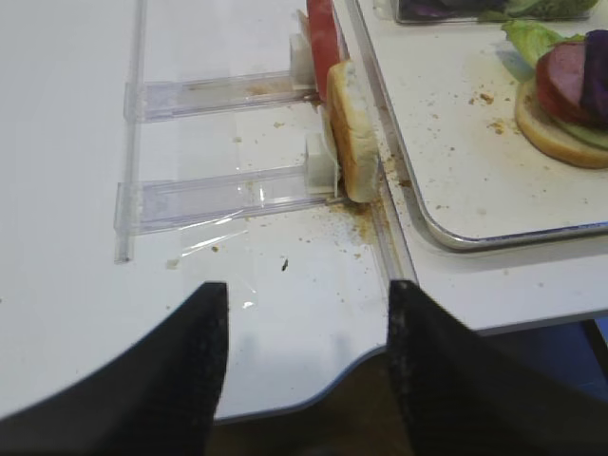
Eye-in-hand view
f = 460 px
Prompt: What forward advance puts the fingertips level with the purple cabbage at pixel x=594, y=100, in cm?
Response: 20.5 centimeters

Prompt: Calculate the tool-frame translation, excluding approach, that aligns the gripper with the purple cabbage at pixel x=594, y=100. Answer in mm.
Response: 189 millimeters right, 23 millimeters up

